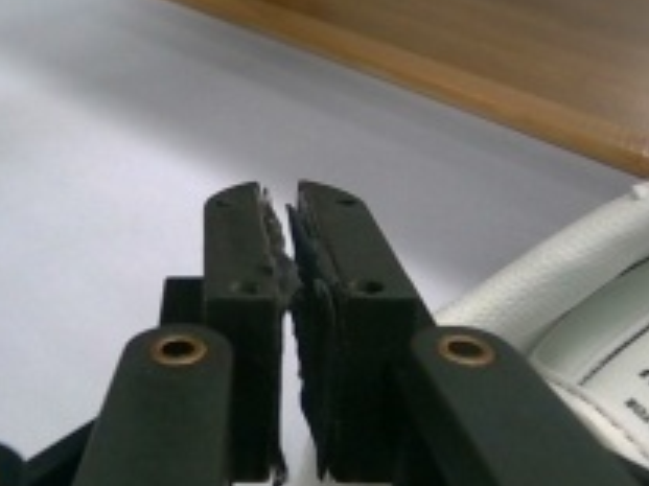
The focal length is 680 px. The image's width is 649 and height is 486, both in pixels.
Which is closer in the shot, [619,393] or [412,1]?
[619,393]

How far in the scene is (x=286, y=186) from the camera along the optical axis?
0.294 meters

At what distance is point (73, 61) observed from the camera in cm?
34.7

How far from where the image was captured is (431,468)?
0.244 feet

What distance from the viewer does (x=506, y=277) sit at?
0.136 m

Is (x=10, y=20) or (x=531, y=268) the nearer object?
(x=531, y=268)

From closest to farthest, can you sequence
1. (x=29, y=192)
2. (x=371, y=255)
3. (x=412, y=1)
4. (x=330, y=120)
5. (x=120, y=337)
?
(x=371, y=255)
(x=120, y=337)
(x=29, y=192)
(x=330, y=120)
(x=412, y=1)

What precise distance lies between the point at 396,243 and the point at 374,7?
0.645ft

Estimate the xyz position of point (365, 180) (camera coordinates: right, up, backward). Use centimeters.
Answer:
(1.7, 2.8, -30.3)

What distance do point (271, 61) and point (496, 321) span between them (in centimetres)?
27.0

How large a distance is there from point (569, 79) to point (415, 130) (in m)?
0.097

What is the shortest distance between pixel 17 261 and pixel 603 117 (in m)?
0.278

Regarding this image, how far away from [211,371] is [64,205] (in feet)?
0.727

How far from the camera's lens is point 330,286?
0.280 ft

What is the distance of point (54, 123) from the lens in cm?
30.6

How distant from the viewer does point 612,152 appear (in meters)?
0.325

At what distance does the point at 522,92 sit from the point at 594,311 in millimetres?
221

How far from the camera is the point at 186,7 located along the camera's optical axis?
1.314 ft

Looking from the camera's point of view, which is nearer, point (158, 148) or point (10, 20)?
point (158, 148)

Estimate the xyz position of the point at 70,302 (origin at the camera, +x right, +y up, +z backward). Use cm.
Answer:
(-9.0, -2.1, -23.4)

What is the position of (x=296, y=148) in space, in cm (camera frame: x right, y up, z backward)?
(-1.4, 4.3, -31.3)

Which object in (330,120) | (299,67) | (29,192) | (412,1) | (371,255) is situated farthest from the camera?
(412,1)

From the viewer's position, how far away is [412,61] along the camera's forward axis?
0.365 metres
